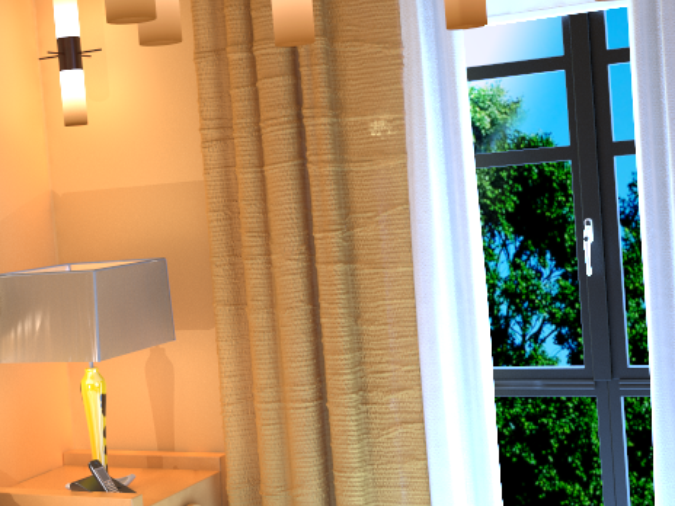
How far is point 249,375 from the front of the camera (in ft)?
14.8

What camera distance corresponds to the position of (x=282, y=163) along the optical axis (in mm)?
4302

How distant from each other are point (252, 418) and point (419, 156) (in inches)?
43.3

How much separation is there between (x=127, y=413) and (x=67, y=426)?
267 mm

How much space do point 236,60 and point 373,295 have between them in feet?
3.00

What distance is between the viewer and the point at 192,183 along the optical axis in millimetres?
4693

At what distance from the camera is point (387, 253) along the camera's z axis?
427 centimetres

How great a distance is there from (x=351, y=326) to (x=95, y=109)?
1.34 metres

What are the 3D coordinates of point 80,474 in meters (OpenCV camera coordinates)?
(-0.95, 0.83, 4.72)

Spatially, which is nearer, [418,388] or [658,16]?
[658,16]

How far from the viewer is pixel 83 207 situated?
192 inches

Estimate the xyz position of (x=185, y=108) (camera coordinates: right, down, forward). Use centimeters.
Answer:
(-55, -53, 468)

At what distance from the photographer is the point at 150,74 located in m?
4.72

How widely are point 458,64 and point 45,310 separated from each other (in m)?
1.55

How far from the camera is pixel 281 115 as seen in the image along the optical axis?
14.1 ft

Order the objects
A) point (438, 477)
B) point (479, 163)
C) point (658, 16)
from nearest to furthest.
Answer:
point (658, 16), point (438, 477), point (479, 163)

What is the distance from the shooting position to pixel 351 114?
168 inches

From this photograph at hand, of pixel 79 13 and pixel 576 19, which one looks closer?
pixel 576 19

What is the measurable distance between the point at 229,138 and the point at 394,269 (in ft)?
2.44

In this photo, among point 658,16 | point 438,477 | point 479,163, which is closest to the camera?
point 658,16

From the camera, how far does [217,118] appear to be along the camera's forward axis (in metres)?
4.43

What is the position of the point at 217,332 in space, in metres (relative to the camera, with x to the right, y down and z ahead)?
(-0.42, 0.28, 4.48)
